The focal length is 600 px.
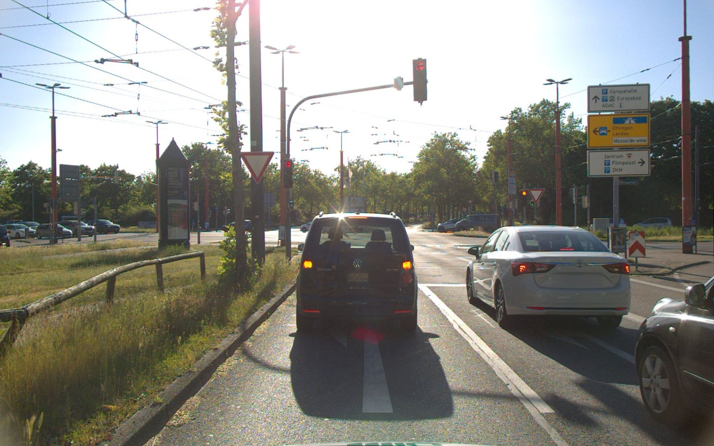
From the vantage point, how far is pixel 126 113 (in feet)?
70.6

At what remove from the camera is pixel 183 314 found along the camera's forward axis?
8.04 meters

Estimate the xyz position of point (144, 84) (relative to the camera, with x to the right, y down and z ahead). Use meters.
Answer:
(-7.83, -4.62, 21.57)

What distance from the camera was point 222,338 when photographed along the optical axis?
7144mm

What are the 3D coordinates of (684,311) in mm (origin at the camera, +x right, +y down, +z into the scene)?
(2501, 683, 4670)

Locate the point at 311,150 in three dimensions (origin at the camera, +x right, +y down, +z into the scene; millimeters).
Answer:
(-2819, -3642, 33144)

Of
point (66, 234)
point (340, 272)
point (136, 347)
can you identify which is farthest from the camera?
point (66, 234)

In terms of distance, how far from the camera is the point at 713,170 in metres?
62.1

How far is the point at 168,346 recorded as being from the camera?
6.34 metres

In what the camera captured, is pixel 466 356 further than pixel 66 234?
No

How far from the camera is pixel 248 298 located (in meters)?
10.4

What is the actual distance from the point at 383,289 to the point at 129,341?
3.20 metres

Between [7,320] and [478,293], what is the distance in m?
8.03

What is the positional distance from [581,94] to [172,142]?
1949 centimetres

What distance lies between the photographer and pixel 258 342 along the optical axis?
7.66 m

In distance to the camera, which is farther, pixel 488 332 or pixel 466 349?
pixel 488 332

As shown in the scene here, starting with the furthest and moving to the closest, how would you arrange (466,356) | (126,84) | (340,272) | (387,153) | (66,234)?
(66,234)
(387,153)
(126,84)
(340,272)
(466,356)

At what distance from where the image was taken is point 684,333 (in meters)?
4.51

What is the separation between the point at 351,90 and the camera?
57.7 ft

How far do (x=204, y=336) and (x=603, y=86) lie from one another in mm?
19651

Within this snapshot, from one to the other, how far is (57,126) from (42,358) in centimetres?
5182

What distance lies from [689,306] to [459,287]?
9767mm

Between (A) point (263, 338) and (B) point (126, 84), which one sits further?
(B) point (126, 84)
